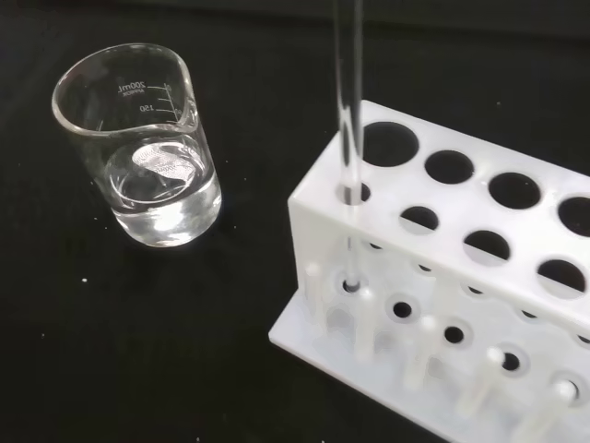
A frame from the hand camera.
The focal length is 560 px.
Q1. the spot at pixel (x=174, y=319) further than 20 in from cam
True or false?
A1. False

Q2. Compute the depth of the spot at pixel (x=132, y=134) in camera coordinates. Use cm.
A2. Roughly 26.0 cm from the viewpoint.

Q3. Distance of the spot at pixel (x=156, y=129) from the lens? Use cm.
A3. It's about 26.0 cm away.

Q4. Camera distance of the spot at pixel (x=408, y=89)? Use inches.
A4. Approximately 15.8 in.

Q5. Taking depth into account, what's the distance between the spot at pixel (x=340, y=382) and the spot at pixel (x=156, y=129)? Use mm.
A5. My estimate is 152 mm.

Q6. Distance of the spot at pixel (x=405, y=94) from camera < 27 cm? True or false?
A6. False

